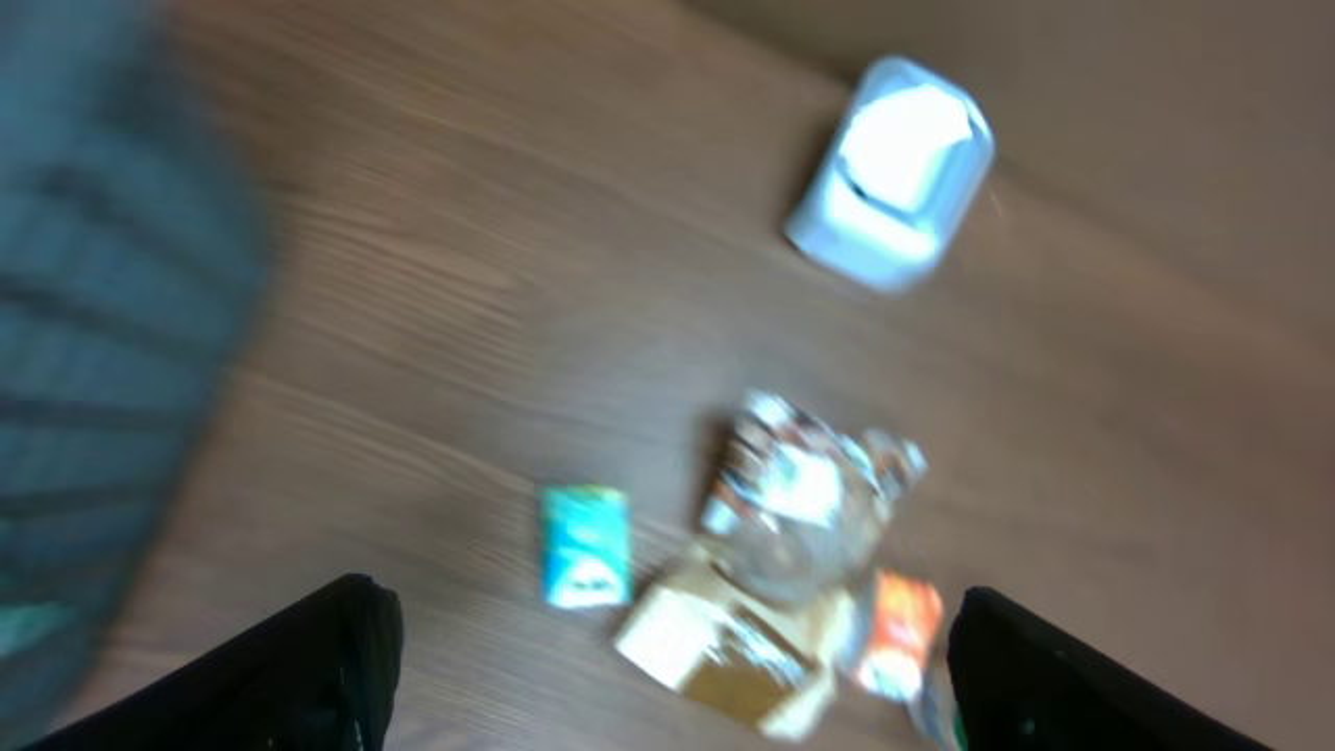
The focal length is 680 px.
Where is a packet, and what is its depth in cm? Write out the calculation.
Position in the image: (587, 576)
Endpoints: (583, 487), (589, 606)
Apparent size = √((589 − 583)² + (606 − 487)²) = 119 px
True size ≈ 7.4 cm
Distance from the camera = focal length × true size / apparent size = 680 × 7.4 / 119 = 42.3 cm
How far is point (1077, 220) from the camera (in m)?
0.574
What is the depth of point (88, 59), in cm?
41.7
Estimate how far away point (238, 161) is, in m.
0.437
